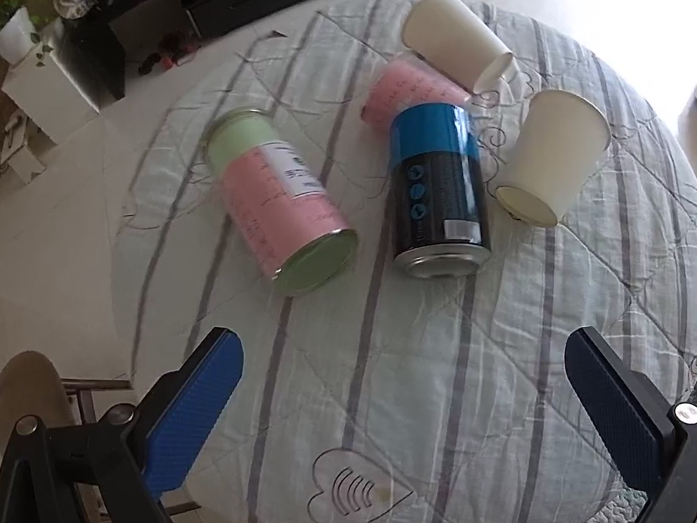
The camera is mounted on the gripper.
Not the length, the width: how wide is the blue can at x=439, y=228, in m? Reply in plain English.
Measured across, the blue can at x=439, y=228 comes to 0.063m.
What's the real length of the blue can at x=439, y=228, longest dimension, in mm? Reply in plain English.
The estimate for the length of the blue can at x=439, y=228 is 123mm.
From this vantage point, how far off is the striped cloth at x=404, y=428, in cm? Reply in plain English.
The distance from the camera to the striped cloth at x=404, y=428 is 23.7cm.
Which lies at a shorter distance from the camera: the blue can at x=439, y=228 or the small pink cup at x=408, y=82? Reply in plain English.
Comparing how far the blue can at x=439, y=228 and the small pink cup at x=408, y=82 are from the camera, the nearer is the blue can.
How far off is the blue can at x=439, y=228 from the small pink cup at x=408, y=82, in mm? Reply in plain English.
A string stretched from the small pink cup at x=408, y=82 to the blue can at x=439, y=228 would measure 122mm.
